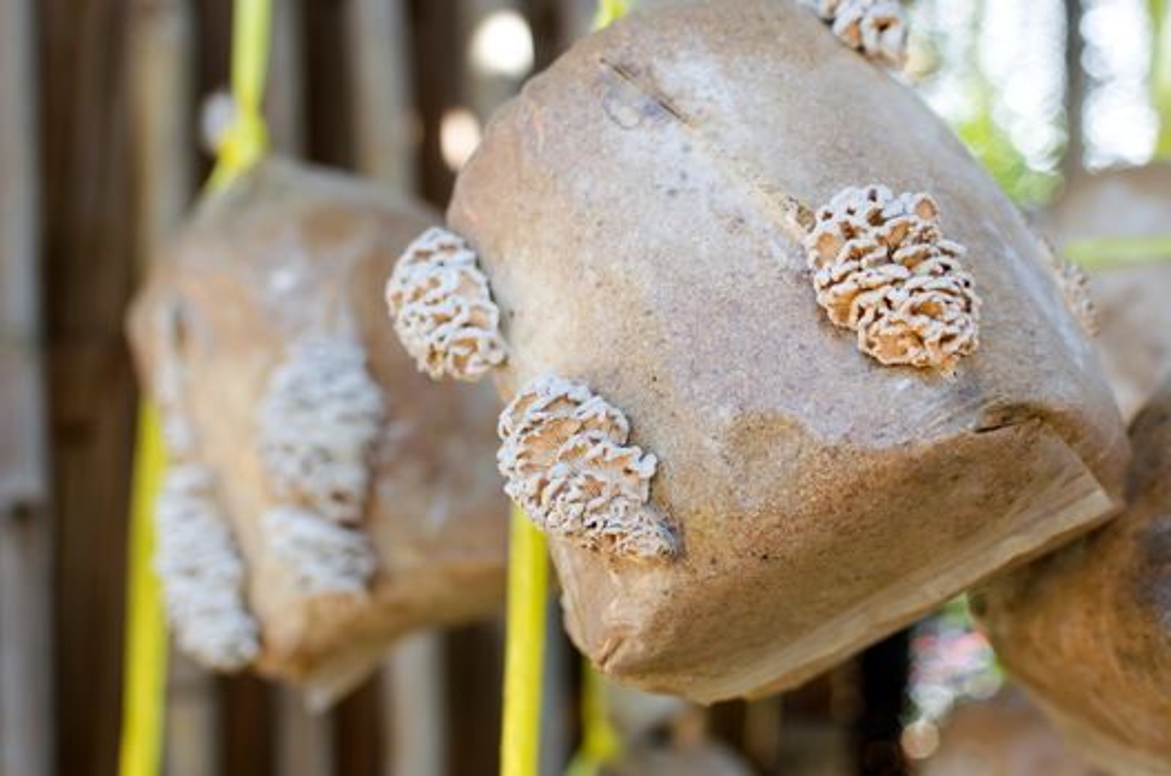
Question: Can you tell how far pixel (1, 145) is from the camera?
Answer: 98.9 cm

Question: Pixel (533, 238) vs the second mushroom bag at (309, 437): is the first one nearer the camera? True or false?
Answer: True

Question: Determine whether pixel (1158, 282) or pixel (768, 575) is closer to the camera.
Answer: Pixel (768, 575)

Question: how far away is the second mushroom bag at (309, 437) from pixel (1158, 282)
Answer: 29.5 cm

Question: Based on this photo, what's the distance between pixel (1, 145) and pixel (533, 238)?
Answer: 41.4 cm

